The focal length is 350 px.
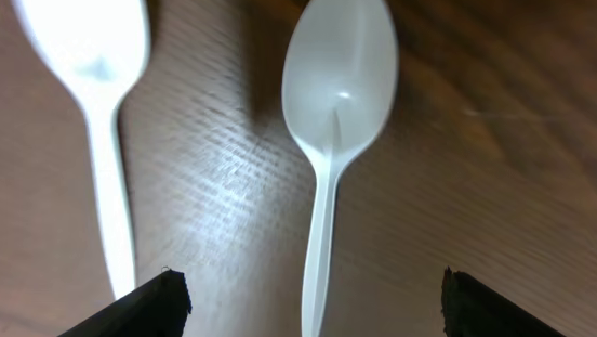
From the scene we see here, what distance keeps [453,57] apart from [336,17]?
0.139ft

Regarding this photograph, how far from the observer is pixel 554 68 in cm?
11.8

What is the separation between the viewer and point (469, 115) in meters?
0.126

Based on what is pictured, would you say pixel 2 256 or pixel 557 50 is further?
pixel 2 256

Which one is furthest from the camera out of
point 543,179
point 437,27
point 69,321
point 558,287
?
point 69,321

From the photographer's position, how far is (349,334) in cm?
17.7

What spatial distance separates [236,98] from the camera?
5.03 inches

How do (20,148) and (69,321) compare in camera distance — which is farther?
(69,321)

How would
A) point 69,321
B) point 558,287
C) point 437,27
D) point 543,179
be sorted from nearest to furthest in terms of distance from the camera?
point 437,27 → point 543,179 → point 558,287 → point 69,321

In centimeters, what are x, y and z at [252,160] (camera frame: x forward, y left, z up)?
(13.8, 1.8, 0.3)

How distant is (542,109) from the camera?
0.408 ft

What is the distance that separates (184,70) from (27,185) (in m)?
0.085

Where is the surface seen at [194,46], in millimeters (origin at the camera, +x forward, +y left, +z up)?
(121, 36, 42)

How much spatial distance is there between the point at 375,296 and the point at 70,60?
0.156 m

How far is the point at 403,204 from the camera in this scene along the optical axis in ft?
0.471

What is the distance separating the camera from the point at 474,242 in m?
0.150

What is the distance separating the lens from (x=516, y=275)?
157 mm

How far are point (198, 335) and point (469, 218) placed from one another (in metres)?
0.144

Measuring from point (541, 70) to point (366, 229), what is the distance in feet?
0.288

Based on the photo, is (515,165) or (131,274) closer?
(515,165)

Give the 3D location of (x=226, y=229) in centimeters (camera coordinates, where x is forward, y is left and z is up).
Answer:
(15.2, 3.1, -2.6)

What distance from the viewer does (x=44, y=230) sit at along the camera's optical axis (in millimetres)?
156

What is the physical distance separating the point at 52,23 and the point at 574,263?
0.225 m
